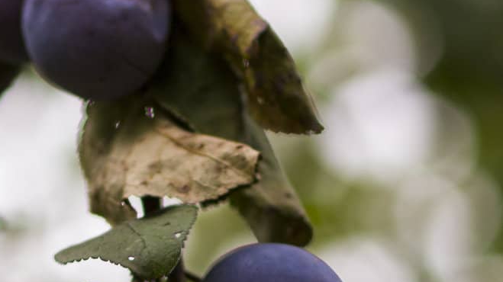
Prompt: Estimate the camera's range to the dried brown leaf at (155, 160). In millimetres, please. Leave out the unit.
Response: 400

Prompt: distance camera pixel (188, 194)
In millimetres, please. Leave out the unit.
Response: 385

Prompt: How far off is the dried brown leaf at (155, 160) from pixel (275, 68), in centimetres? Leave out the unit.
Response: 3.9

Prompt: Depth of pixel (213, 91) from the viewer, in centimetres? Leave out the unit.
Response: 42.4

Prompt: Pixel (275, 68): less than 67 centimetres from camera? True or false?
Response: True

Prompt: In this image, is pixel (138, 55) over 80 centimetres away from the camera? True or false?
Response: False

